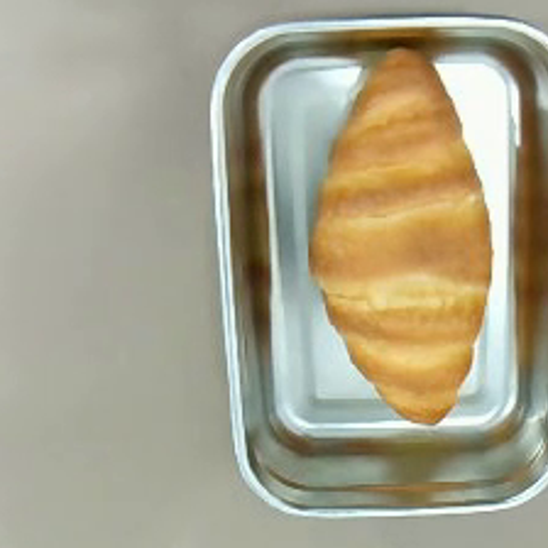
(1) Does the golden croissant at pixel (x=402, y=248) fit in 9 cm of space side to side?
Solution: Yes
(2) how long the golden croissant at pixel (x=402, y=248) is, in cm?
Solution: 12.3
